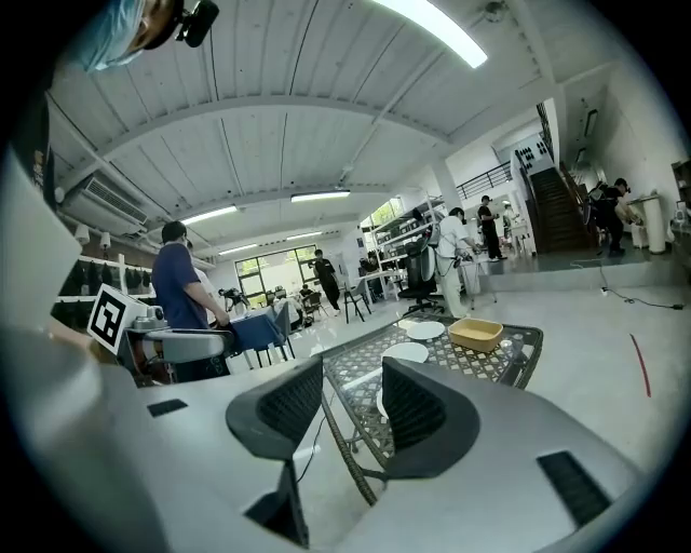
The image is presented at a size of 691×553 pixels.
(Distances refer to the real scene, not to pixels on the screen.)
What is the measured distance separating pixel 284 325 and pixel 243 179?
241.9 centimetres

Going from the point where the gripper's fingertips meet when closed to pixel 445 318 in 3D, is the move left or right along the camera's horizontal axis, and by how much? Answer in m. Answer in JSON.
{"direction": "right", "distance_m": 0.455}

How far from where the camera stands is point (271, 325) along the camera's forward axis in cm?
146.8

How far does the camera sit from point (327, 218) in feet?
15.88

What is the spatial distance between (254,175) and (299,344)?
2.94 metres

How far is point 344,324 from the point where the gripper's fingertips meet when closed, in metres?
3.07

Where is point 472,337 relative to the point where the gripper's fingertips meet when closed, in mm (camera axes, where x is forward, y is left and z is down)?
(290, -369, 123)

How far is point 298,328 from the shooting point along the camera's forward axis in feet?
11.36

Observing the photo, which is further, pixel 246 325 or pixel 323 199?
pixel 323 199

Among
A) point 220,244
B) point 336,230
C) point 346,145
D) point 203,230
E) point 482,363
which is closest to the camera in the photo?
point 482,363

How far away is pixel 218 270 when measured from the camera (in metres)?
4.35

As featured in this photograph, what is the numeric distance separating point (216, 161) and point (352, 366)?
283.8cm

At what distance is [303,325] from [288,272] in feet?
6.69

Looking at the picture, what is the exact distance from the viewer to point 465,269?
241.1cm

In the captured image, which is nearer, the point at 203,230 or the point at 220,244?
the point at 203,230

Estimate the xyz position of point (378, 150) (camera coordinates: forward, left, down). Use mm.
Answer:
(2385, -509, -2204)

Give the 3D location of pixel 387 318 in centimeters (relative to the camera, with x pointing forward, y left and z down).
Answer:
(285.9, -68.7, 73.0)

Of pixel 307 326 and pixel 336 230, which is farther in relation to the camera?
pixel 336 230

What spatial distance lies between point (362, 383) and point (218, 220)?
170.31 inches

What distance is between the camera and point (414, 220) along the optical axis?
116.99 inches

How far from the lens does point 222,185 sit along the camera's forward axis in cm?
207.7

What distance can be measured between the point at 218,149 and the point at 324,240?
385.8 centimetres

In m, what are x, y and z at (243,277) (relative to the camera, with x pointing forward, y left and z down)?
(4.502, 3.241, -0.022)

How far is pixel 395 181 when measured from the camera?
3552 millimetres

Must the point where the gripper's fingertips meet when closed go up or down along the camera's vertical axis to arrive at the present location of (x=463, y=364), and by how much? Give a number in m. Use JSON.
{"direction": "down", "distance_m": 0.188}

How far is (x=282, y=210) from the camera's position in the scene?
12.001 feet

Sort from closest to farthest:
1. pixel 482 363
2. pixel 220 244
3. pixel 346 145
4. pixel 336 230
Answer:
pixel 482 363 < pixel 346 145 < pixel 220 244 < pixel 336 230
